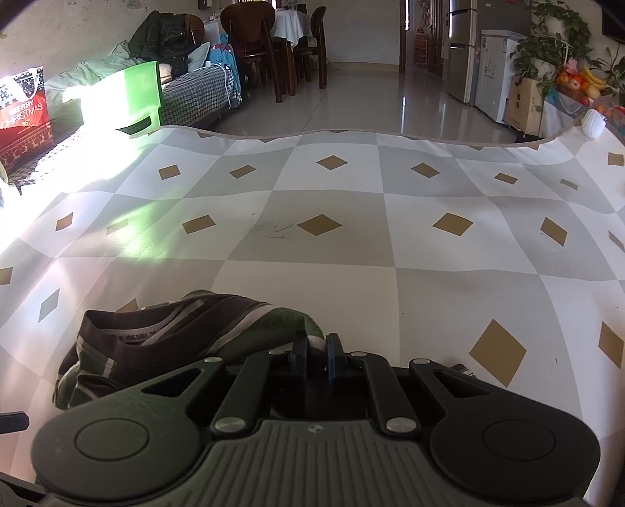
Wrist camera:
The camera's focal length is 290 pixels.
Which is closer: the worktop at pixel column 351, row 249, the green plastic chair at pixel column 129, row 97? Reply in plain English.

The worktop sits closer.

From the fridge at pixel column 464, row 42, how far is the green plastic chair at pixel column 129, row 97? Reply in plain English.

2.522 m or so.

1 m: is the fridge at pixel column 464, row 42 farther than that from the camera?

Yes.

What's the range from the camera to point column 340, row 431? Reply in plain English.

It's about 0.055 m away.

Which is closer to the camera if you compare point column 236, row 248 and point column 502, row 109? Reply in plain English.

It's point column 236, row 248.

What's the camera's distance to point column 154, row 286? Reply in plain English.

Approximately 0.270 m.

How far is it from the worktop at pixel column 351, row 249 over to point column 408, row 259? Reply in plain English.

I get 0.060 m.

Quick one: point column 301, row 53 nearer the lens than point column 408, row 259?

No.

